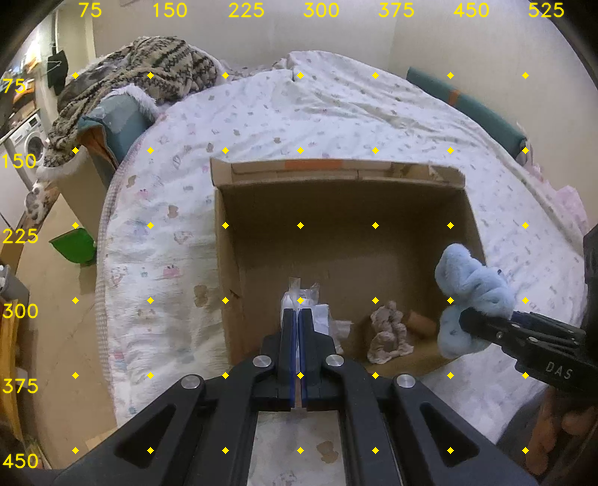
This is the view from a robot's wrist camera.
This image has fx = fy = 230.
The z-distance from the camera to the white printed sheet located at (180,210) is 34 centimetres.
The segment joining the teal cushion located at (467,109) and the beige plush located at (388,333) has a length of 128 centimetres.
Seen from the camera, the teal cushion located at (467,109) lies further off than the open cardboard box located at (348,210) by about 51 centimetres.
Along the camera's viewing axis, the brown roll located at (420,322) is 26 centimetres out.
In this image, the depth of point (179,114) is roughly 46 centimetres.
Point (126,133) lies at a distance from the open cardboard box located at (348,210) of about 48 centimetres.
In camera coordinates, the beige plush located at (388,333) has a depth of 23 centimetres.
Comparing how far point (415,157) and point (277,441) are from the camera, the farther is point (415,157).
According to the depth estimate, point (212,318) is 26 centimetres from the camera.
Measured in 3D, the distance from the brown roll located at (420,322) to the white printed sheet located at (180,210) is 40 centimetres.
